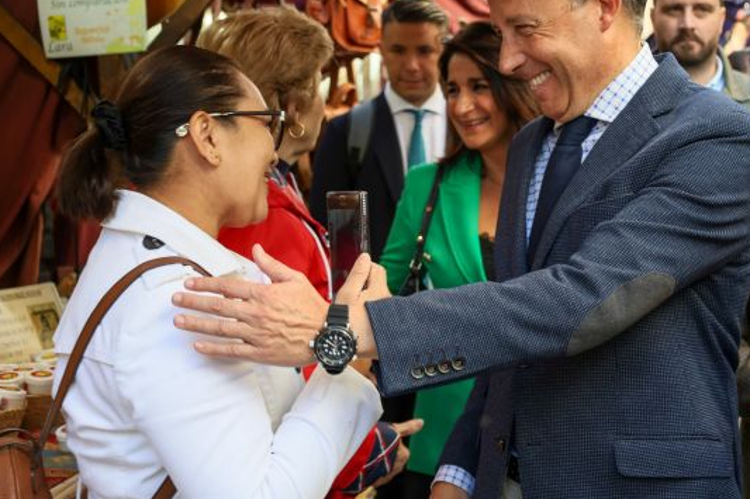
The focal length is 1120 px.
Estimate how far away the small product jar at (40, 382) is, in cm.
312.1
